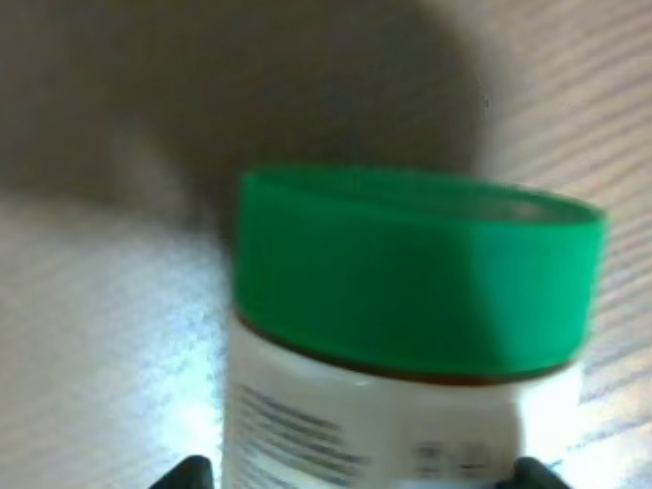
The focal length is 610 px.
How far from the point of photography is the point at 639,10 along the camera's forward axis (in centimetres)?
14.3

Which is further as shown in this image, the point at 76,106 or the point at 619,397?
the point at 619,397

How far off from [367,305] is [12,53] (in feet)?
0.33

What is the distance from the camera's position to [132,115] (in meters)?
0.14

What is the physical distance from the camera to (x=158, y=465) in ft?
0.51

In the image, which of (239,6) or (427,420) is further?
(239,6)

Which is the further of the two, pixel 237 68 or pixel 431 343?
pixel 237 68

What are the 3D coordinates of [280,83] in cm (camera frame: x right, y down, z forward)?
(-1.0, -3.6, 13.9)

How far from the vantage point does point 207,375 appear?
153 millimetres

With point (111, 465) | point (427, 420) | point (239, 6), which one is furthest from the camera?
point (111, 465)

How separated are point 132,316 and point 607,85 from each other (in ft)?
0.42

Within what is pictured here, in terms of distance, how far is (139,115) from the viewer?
0.452 ft

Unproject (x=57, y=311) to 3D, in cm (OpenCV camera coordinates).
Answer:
(-6.3, 1.6, 14.5)

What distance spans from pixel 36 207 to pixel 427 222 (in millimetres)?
98

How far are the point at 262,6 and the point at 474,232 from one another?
0.265 ft

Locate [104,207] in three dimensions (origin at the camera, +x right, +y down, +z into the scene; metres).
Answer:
(-0.050, -0.008, 0.141)

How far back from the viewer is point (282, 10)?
13.6cm

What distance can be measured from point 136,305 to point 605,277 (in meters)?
0.12

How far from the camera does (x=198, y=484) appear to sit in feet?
0.28

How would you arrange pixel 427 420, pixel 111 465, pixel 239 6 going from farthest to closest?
pixel 111 465, pixel 239 6, pixel 427 420

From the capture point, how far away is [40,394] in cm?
14.9

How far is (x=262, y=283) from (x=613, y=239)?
0.11m

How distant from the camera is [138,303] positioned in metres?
0.15
